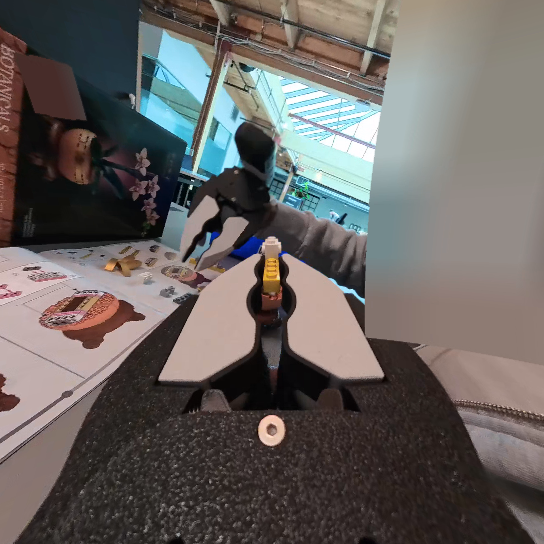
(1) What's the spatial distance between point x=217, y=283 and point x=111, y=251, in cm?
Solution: 31 cm
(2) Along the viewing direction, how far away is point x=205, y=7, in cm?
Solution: 372 cm
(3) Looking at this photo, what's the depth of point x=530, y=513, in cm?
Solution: 11 cm
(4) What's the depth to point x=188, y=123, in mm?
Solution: 4998 mm
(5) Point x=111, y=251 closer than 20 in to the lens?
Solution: yes
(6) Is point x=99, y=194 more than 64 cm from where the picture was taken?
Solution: no
